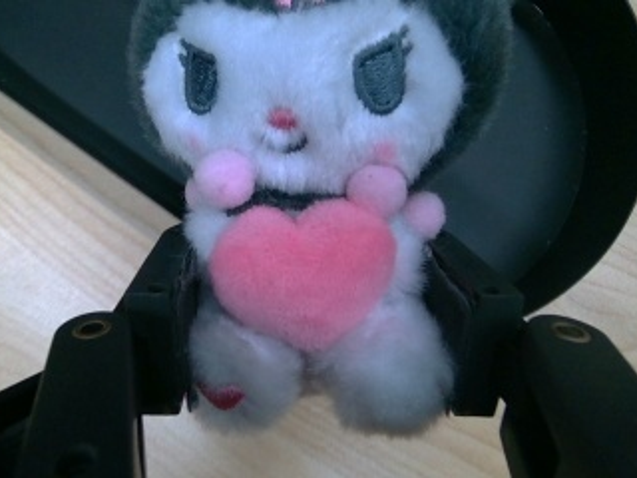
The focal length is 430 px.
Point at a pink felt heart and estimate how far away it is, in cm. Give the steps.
Position in the image: (301, 267)
Opposite edges: (230, 229), (374, 302)
Apparent size = √((374 - 230)² + (302 - 229)²) = 161 px
True size ≈ 2.3 cm
Depth = focal length · true size / apparent size = 430 · 2.3 / 161 = 6.1 cm
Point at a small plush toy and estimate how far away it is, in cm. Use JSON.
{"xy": [311, 98], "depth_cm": 5.7}
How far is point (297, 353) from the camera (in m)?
0.065
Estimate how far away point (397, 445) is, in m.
0.165
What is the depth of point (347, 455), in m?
0.166
